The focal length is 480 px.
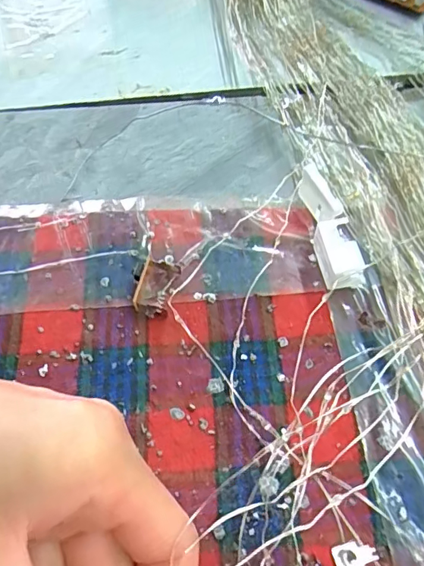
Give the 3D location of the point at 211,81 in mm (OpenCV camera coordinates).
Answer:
(0, -108, 255)

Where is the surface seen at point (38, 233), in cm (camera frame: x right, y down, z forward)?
(-7.5, -2.2, 20.5)

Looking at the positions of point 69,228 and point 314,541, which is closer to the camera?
point 314,541

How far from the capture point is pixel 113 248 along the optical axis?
201 millimetres

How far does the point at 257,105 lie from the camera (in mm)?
249

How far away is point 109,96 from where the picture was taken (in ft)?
0.814

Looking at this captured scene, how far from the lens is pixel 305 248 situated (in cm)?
20.6

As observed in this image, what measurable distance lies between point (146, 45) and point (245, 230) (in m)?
0.138

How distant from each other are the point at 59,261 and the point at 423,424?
0.153 metres

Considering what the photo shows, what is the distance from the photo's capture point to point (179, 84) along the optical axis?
0.825 ft

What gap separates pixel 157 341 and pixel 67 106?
0.141 metres

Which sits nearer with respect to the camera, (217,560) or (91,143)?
(217,560)

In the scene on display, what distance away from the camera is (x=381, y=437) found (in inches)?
6.71

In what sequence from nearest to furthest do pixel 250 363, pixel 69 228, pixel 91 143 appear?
pixel 250 363 → pixel 69 228 → pixel 91 143

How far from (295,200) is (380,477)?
0.378ft

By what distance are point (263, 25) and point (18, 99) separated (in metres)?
0.139

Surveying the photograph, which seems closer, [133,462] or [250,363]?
[133,462]

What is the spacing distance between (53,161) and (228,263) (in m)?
0.102

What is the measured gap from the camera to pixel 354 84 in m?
0.245

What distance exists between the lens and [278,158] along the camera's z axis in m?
0.234

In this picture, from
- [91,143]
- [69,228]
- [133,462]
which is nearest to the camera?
[133,462]

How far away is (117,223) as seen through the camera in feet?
0.682

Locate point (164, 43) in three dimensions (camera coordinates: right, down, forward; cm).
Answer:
(-2.7, -13.7, 26.9)
